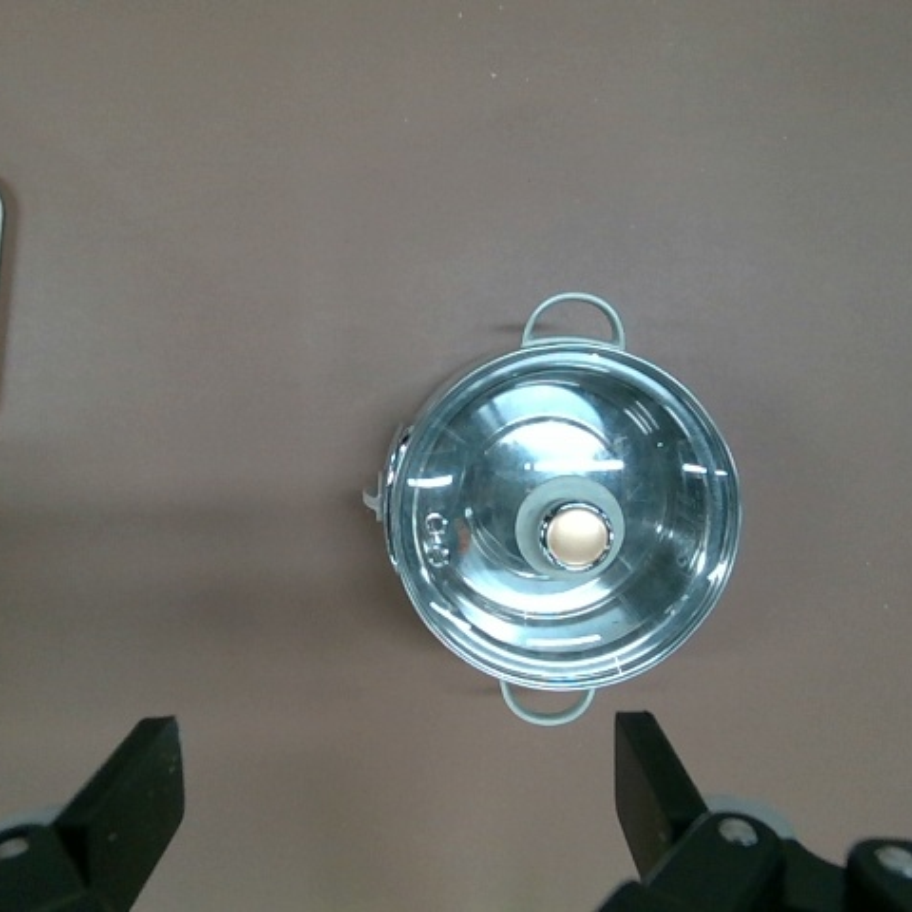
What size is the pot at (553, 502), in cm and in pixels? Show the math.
Actual span ≈ 24.0 cm
Edge pixels: (430, 626), (696, 402)
Apparent span = sqrt((696 - 430)^2 + (626 - 402)^2) = 348 px
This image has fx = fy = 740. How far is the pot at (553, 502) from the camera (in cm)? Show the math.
Distance from the camera = focal length * actual span / apparent span = 740 * 24.0 / 348 = 51.0 cm
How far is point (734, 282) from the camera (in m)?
0.62
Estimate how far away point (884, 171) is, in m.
0.61
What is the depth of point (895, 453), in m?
0.63
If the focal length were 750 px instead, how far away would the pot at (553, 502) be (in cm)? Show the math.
Distance from the camera = focal length * actual span / apparent span = 750 * 24.0 / 348 = 51.7 cm
